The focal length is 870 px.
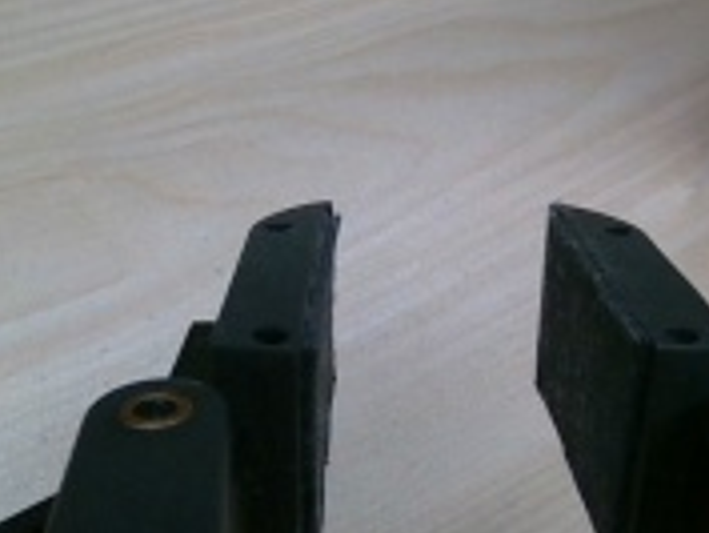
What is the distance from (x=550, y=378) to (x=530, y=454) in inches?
1.81

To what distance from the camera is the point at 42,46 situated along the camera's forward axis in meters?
0.196

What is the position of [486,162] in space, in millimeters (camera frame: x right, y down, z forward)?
(29, -23, 192)

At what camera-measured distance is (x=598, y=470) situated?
0.090 meters

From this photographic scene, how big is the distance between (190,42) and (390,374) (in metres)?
0.094

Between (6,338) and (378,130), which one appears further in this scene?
(378,130)

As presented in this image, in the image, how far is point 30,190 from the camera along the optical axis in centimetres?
17.4

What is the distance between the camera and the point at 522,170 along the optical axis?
192 millimetres

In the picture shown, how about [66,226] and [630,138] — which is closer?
[66,226]

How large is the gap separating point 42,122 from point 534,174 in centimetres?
10.6

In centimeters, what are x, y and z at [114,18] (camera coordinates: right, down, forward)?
(-5.5, -5.7, 20.3)

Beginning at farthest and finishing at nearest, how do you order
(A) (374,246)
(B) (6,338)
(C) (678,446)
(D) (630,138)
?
1. (D) (630,138)
2. (A) (374,246)
3. (B) (6,338)
4. (C) (678,446)

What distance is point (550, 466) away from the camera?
0.153 metres

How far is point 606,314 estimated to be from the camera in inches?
3.38

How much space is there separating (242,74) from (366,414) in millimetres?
86

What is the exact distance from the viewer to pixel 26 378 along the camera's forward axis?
152 mm

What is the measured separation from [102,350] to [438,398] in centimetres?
6.1

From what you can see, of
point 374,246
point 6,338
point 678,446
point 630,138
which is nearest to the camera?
point 678,446

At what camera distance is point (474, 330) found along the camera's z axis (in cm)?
16.8

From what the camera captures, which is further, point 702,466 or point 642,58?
point 642,58

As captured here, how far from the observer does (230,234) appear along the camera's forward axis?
0.571 ft

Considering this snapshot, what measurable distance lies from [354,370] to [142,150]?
6.6 centimetres

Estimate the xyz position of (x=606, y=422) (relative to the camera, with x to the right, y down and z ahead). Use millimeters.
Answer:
(26, 16, 87)
